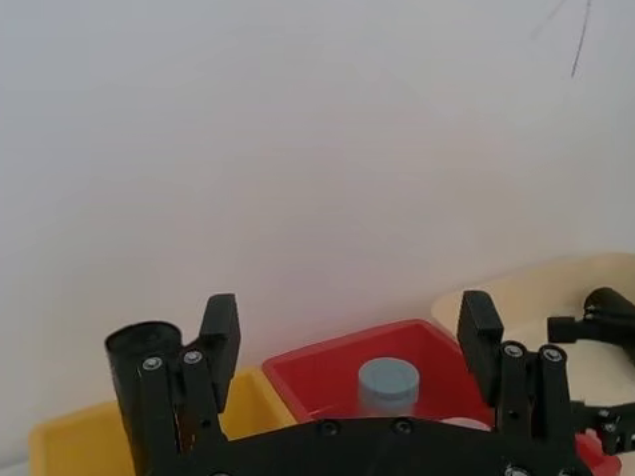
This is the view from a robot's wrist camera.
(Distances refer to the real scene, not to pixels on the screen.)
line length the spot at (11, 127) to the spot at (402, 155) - 33.9 cm
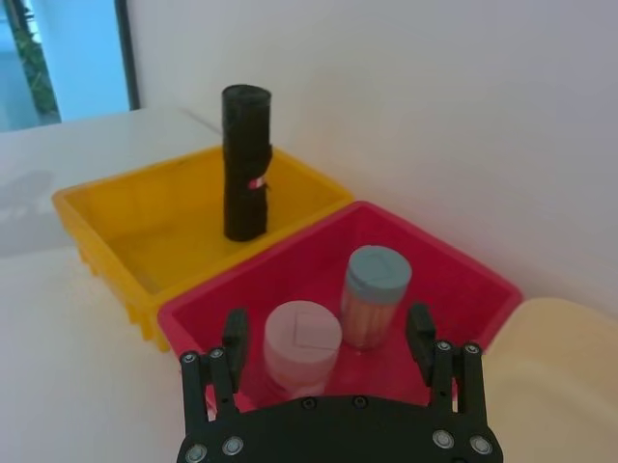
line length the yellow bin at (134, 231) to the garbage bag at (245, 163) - 16.4 cm
